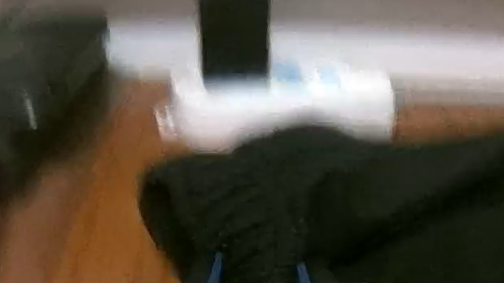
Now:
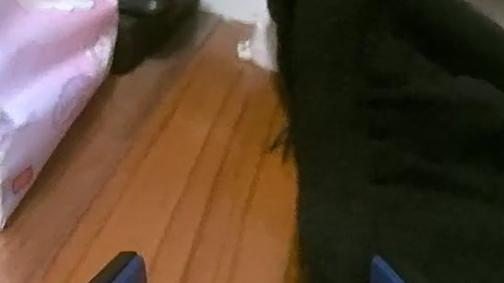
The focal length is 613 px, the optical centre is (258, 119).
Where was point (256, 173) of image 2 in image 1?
out of view
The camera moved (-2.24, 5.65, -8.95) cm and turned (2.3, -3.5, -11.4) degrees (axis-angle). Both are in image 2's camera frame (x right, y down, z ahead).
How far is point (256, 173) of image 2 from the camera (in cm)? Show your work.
Same point in image 1: out of view, so can't triangulate
Depth by eye ≈ 30.0 cm
